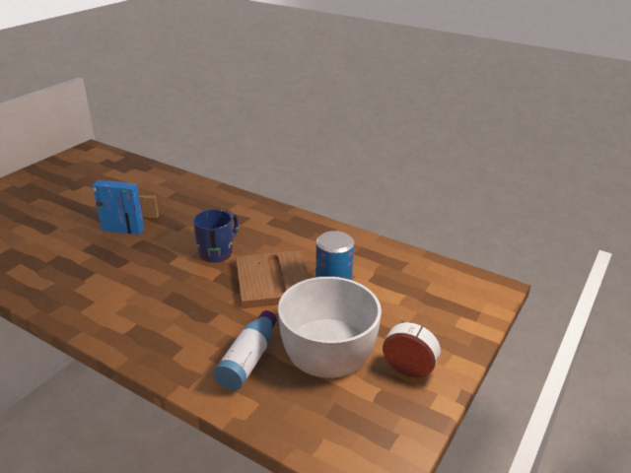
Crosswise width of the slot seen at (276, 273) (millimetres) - 22 millimeters
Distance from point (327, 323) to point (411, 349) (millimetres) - 179 millimeters
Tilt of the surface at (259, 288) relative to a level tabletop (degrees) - 0 degrees
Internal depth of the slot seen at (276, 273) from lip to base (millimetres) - 12 millimeters
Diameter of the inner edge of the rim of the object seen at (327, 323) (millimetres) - 152 millimeters
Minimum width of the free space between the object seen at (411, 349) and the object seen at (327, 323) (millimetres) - 14 millimeters
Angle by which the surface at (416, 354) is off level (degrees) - 90 degrees
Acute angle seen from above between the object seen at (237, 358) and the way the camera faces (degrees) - 20 degrees
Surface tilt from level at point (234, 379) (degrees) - 90 degrees
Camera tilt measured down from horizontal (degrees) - 33 degrees
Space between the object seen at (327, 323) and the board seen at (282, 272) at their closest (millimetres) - 50 millimeters
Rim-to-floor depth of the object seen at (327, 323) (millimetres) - 80 millimeters
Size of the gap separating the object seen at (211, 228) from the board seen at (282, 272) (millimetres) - 21 millimeters
